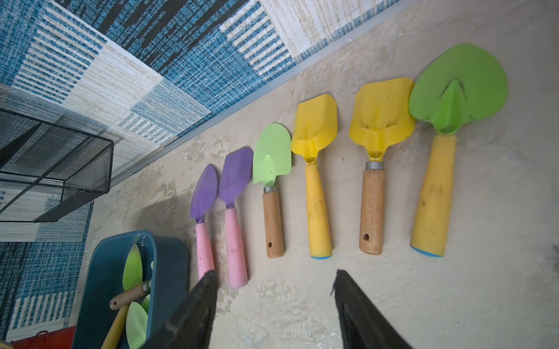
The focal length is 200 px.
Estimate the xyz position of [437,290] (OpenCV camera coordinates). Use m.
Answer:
(0.146, 0.100, 0.177)

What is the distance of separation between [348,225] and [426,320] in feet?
0.327

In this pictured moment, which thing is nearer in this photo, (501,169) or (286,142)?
(501,169)

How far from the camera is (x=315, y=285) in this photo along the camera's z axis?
233 mm

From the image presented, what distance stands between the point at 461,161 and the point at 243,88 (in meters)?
0.355

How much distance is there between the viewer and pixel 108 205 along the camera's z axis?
60.6 centimetres

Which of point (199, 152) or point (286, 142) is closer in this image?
point (286, 142)

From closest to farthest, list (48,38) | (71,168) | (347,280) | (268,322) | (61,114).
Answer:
(347,280) < (268,322) < (48,38) < (61,114) < (71,168)

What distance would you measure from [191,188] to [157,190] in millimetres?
125

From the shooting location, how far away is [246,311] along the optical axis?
0.271 meters

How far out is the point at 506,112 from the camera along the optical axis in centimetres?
18.2

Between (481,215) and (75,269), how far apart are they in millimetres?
1017

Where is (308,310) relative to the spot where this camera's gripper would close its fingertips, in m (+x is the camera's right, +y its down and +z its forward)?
(0.037, 0.100, 0.135)

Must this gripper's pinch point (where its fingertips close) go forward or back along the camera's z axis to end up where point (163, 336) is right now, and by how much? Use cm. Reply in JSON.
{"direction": "back", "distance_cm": 3.6}

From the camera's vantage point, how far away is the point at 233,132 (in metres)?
0.374

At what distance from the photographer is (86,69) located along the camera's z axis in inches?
13.00

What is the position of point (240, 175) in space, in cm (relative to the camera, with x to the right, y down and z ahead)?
(-5.7, 0.3, 31.0)

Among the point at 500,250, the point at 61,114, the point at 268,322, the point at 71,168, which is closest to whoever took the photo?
the point at 500,250

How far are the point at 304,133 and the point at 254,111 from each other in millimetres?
137

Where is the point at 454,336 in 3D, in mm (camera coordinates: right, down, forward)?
(151, 129, 165)

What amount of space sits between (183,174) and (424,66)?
1.452ft

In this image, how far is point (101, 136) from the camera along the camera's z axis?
0.440 meters

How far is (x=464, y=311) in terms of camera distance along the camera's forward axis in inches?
6.52

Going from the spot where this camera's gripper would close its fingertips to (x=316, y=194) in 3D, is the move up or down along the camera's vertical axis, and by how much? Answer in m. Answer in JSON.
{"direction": "up", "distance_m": 0.027}

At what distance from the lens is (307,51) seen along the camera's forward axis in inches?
13.40

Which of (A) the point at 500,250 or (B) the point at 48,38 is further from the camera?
(B) the point at 48,38

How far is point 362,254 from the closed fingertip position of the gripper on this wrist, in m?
0.155
